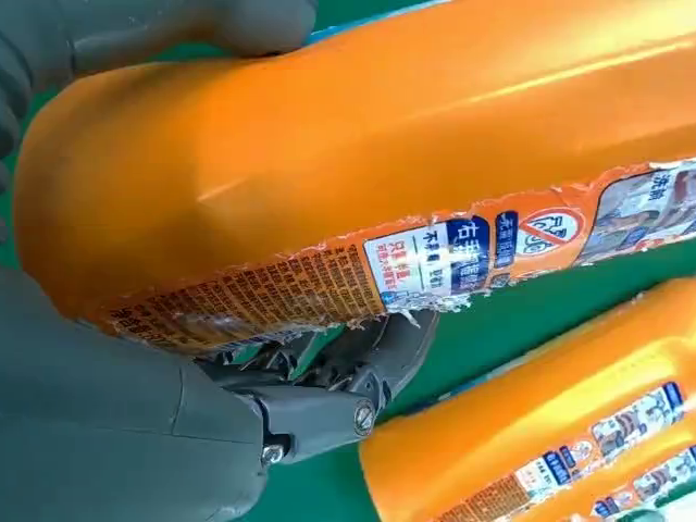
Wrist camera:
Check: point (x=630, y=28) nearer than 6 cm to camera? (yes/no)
no

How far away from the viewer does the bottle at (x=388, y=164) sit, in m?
0.092

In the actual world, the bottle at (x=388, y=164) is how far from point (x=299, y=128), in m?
0.019

